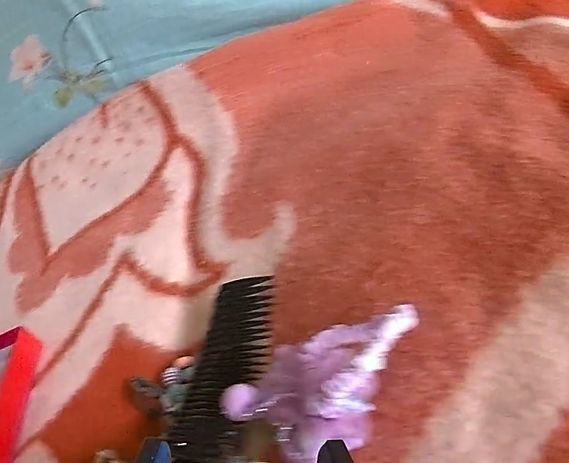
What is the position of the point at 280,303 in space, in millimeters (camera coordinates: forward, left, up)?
(257, 2, -42)

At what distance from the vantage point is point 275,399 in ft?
0.593

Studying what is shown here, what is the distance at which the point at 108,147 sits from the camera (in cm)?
45.3

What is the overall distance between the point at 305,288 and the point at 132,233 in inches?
7.53

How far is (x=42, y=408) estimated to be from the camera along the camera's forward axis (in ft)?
0.892

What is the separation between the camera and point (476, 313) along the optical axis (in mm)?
180

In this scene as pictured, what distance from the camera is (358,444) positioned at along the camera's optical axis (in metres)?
0.150

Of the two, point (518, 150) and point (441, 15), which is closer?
point (518, 150)

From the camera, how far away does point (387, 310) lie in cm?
20.6

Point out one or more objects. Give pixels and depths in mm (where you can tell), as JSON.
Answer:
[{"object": "orange patterned blanket", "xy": [514, 276], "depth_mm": 182}, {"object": "comb clip", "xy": [229, 375]}]

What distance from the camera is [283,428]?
0.554 feet

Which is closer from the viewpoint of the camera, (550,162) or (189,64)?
(550,162)

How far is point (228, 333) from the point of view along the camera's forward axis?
0.254m

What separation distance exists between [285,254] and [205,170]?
14.8cm

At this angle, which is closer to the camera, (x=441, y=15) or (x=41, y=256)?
(x=441, y=15)

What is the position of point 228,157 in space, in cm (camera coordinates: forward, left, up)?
(38.7, 4.8, 6.7)

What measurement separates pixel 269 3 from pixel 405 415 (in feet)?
1.377

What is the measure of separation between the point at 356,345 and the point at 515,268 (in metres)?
0.085
